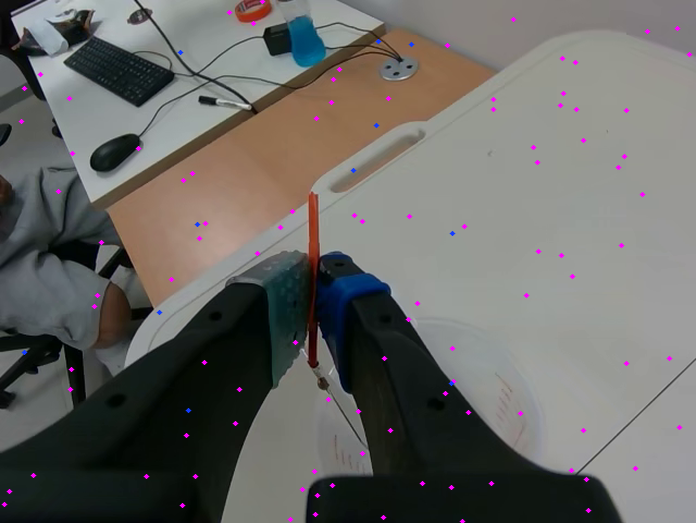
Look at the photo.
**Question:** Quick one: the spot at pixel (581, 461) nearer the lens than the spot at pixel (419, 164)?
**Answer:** Yes

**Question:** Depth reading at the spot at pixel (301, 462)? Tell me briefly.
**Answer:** Around 259 millimeters.

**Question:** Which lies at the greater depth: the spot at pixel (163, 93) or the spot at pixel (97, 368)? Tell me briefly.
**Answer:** It would be the spot at pixel (97, 368).

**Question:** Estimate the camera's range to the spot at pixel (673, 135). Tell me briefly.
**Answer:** About 334 millimeters.

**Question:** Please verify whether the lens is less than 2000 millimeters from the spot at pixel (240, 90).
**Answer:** Yes

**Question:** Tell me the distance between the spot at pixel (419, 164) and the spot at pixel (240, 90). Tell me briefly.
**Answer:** Close to 638 millimeters.

